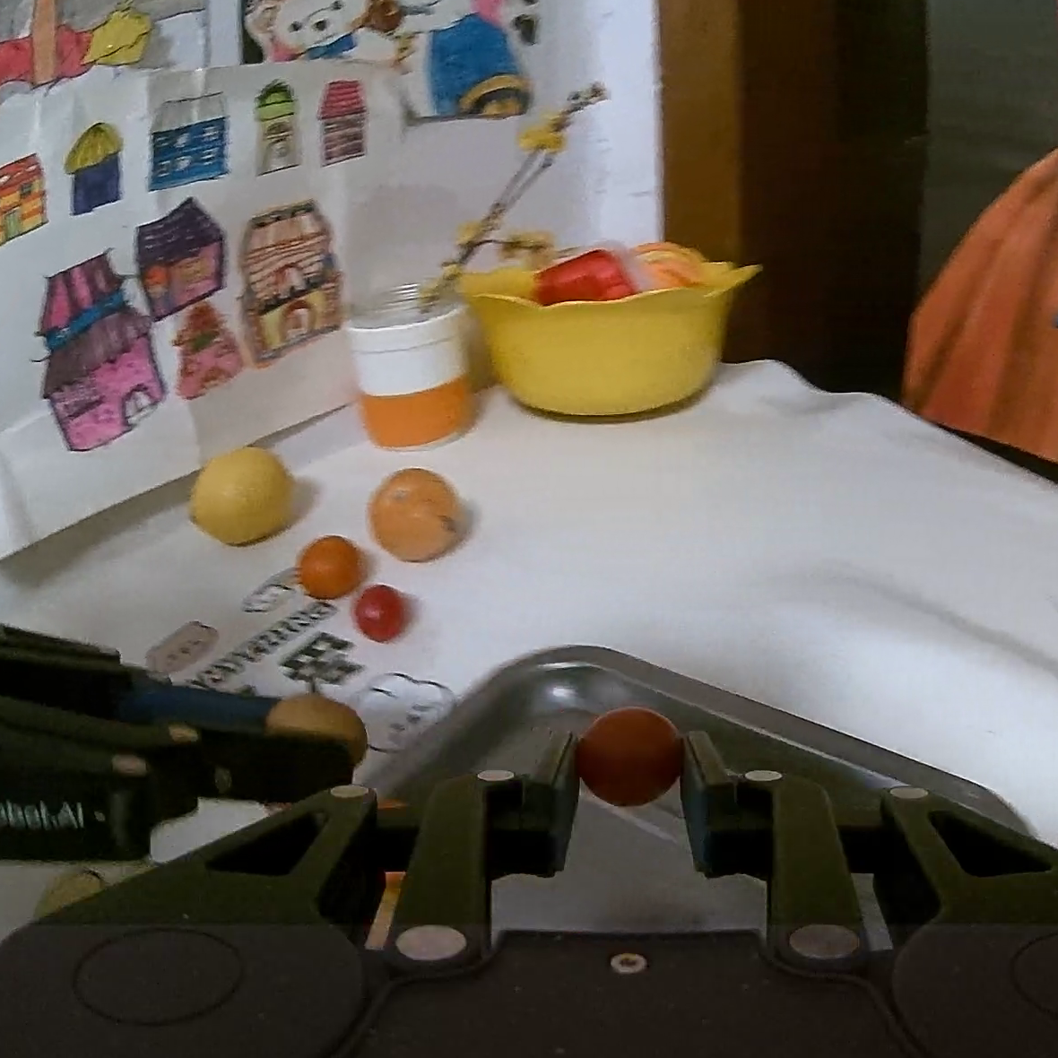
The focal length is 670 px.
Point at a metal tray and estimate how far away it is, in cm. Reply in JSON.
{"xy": [802, 729], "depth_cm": 21.3}
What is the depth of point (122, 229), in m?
0.257
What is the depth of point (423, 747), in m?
0.221
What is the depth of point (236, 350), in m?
0.353
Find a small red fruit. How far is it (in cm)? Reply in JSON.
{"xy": [631, 756], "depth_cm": 13.7}
